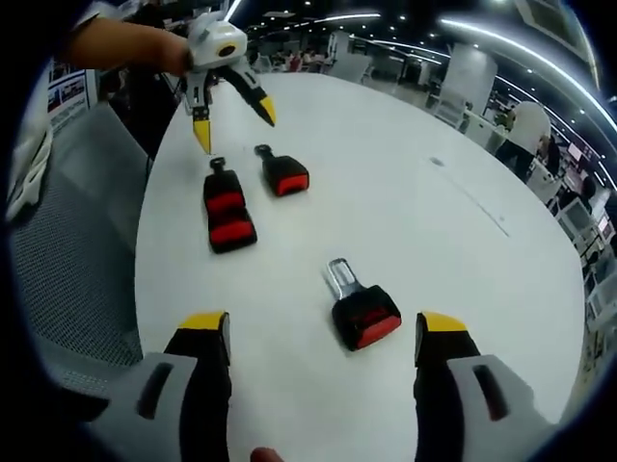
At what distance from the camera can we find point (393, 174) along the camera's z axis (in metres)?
0.352

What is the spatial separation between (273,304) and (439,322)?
0.467 feet

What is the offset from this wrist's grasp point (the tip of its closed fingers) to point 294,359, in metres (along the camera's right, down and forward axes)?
(-0.020, 0.045, 0.020)

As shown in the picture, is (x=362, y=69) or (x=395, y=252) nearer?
(x=395, y=252)

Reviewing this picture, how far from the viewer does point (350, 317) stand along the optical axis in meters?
0.151

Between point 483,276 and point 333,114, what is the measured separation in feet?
1.807

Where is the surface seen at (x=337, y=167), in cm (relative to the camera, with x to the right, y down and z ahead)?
(4.1, -10.8, 33.9)

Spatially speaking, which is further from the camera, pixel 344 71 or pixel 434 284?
pixel 344 71

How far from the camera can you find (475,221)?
30.9 cm

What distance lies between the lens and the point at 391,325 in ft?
0.493

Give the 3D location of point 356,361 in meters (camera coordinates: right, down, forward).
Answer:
(0.036, 0.113, 0.148)

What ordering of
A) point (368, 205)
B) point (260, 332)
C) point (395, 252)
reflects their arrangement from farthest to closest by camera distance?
point (368, 205)
point (395, 252)
point (260, 332)

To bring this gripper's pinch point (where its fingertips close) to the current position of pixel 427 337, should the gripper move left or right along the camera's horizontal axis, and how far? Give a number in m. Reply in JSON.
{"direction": "right", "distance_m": 0.043}

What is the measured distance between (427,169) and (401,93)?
3.422 m

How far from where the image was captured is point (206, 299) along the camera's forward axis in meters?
0.168

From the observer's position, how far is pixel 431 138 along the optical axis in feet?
1.833

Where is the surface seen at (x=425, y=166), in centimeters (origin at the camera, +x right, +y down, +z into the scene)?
(25.6, -14.9, 40.3)

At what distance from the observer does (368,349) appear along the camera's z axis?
0.155m

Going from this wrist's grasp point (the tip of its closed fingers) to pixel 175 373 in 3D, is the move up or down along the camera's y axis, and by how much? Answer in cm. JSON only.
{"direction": "up", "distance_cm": 1.7}

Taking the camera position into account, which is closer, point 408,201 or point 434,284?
point 434,284

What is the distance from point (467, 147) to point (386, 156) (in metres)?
0.560

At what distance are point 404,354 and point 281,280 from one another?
0.141 m

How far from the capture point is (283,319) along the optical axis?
6.64 inches

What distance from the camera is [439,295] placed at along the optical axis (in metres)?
0.198

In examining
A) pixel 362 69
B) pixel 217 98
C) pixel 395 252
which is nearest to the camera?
pixel 395 252

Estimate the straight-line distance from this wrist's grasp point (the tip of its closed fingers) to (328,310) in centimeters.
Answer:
5.6

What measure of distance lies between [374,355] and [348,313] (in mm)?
52
